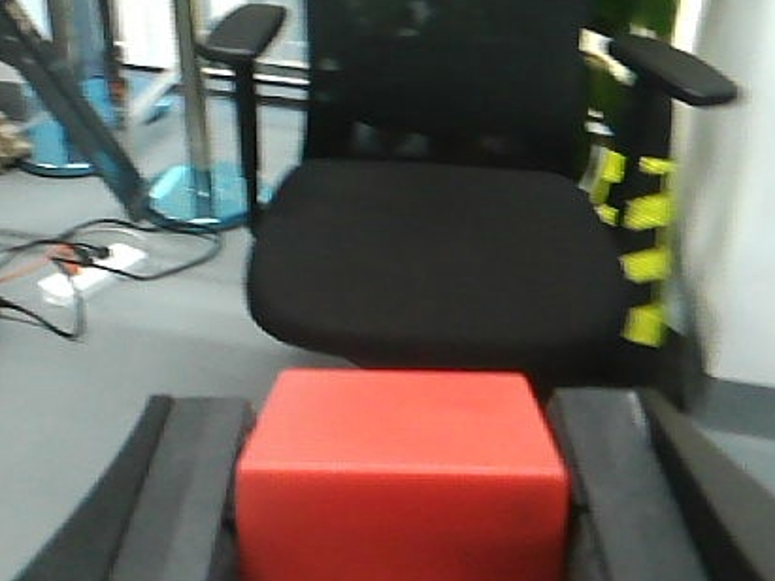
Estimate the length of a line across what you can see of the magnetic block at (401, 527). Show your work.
Real span: about 3.1 cm
Edge pixels: (238, 527), (566, 527)
Apparent span = 566 - 238 = 328 px
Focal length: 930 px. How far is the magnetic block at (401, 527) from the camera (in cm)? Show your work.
Depth = focal length * real span / apparent span = 930 * 3.1 / 328 = 8.8 cm
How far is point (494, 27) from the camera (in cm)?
143.3
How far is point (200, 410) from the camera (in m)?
0.101
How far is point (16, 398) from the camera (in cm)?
155.7
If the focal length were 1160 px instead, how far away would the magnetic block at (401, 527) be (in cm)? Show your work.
Depth = focal length * real span / apparent span = 1160 * 3.1 / 328 = 11.0 cm
